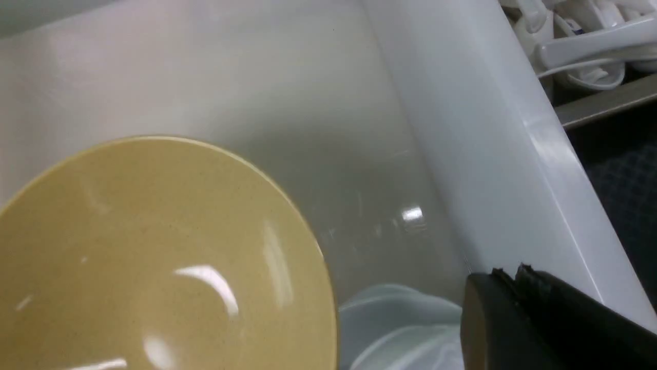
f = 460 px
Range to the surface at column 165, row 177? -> 28.3 centimetres.
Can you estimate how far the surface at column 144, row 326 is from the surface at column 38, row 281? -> 7.2 centimetres.
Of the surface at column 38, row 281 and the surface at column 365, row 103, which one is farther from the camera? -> The surface at column 365, row 103.
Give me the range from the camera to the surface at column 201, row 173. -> 28.1 centimetres.
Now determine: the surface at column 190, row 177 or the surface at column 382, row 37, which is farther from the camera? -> The surface at column 382, row 37.
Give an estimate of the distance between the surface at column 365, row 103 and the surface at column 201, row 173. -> 16.3 centimetres.
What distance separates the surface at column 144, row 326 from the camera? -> 32.2 centimetres.
